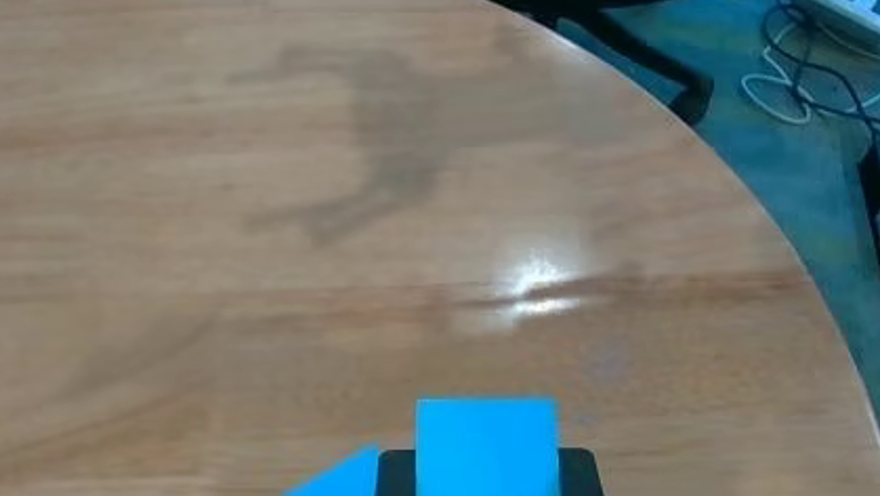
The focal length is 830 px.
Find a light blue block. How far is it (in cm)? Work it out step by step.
Position in the image: (490, 488)
Endpoints: (416, 477), (557, 477)
Span in the image = 557 - 416 = 141 px
Physical span ≈ 2.8 cm
Depth = focal length · physical span / span in the image = 830 · 2.8 / 141 = 16.5 cm
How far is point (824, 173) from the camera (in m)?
1.381
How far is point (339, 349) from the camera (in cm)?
31.5
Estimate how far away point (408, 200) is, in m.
0.357
